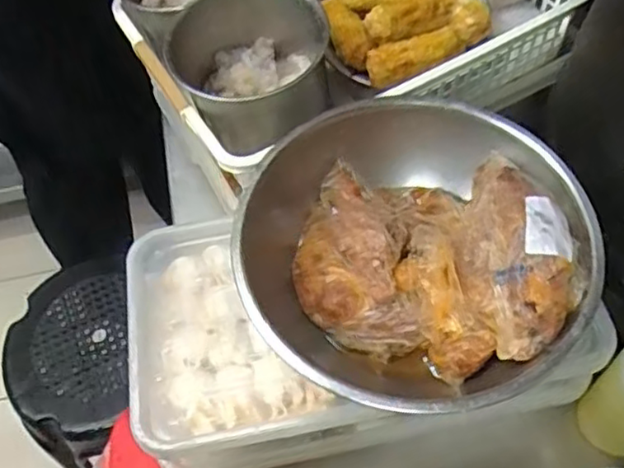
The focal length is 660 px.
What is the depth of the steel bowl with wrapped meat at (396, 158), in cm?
42.2
